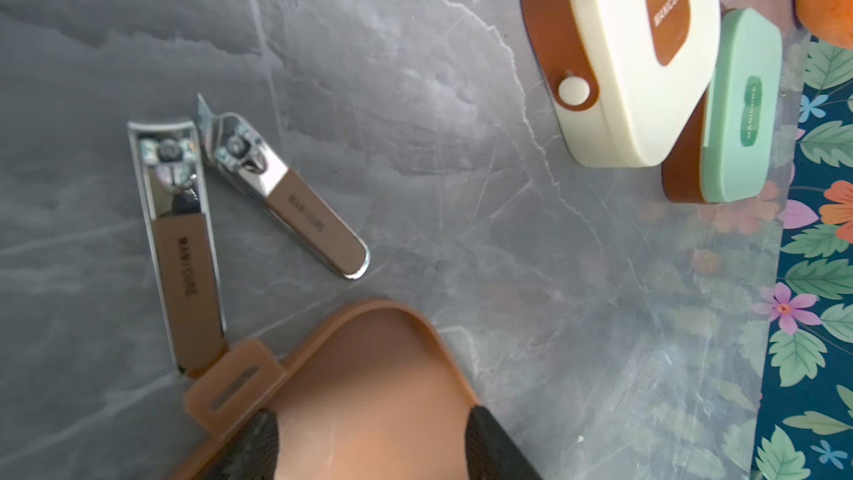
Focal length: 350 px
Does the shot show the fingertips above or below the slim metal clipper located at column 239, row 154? below
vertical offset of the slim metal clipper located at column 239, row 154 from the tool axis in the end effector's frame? 2.6 inches up
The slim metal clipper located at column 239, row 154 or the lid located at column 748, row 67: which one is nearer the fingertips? the slim metal clipper
